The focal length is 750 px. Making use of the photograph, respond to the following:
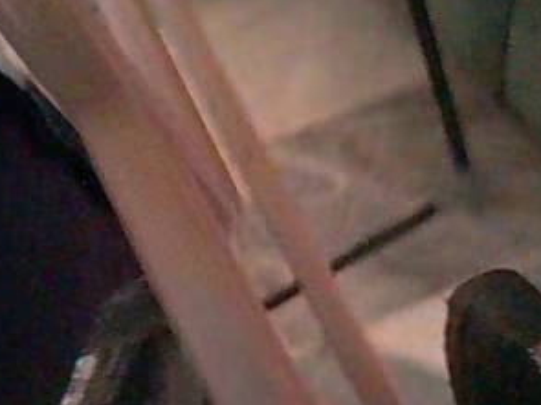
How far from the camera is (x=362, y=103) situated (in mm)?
1011

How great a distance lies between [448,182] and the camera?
2.999ft

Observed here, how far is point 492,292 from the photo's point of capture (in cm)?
8.9

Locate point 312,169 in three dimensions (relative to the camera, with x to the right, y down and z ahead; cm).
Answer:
(5.5, -4.2, 97.0)

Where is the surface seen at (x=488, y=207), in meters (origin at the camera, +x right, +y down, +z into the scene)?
(0.259, 0.007, 0.887)

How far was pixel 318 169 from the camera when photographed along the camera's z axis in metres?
0.968

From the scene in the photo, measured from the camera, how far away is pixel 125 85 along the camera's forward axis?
0.251 feet

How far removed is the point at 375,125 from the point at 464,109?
0.116 m

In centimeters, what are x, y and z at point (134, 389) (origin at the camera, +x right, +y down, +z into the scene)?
(-1.3, 1.8, 7.0)

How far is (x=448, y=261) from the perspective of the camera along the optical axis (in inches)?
33.92

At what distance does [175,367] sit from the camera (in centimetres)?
7.8

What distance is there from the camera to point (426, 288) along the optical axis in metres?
0.849

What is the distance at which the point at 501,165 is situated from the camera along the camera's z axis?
0.914 m
